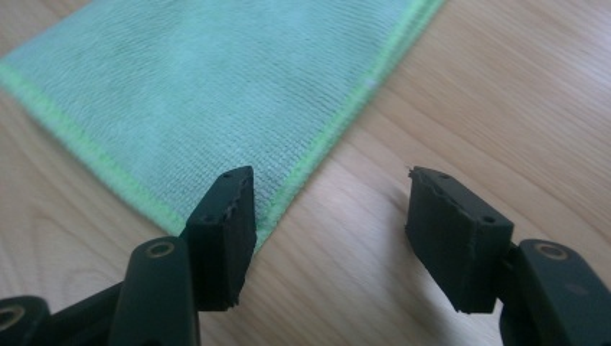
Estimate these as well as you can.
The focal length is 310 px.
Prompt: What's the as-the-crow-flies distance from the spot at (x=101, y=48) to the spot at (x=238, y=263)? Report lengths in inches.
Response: 5 in

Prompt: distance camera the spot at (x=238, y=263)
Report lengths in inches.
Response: 3 in

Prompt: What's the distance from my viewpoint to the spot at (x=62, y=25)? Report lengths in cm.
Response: 15 cm

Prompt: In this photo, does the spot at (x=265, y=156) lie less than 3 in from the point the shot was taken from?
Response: no

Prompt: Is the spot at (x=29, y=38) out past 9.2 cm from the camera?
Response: yes

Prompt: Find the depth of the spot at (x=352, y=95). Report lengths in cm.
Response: 13 cm

